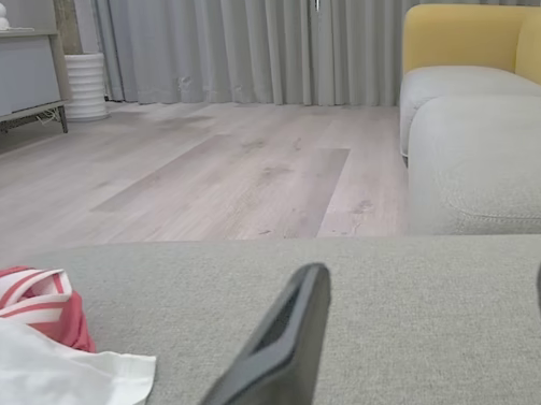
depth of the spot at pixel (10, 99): 2.67 metres
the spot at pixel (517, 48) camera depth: 2.55 metres
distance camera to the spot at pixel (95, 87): 3.36 metres
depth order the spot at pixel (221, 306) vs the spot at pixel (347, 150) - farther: The spot at pixel (347, 150)
